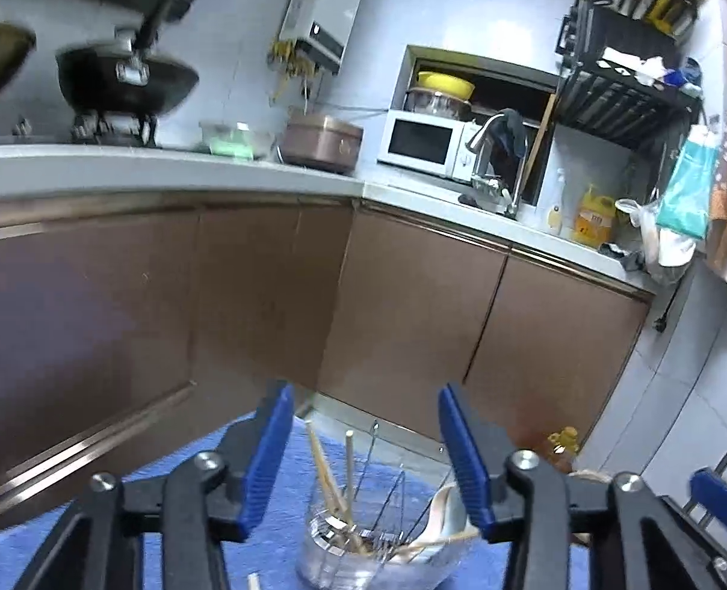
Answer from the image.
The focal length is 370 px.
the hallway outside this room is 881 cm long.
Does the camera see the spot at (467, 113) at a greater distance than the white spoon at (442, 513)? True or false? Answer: true
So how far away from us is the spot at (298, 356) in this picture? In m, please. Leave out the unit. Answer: 1.01
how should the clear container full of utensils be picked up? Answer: keep it upright so nothing spills out
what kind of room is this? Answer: a kitchen
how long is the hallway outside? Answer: 881 cm
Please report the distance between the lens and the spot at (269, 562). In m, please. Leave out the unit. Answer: 0.29
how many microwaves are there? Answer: one
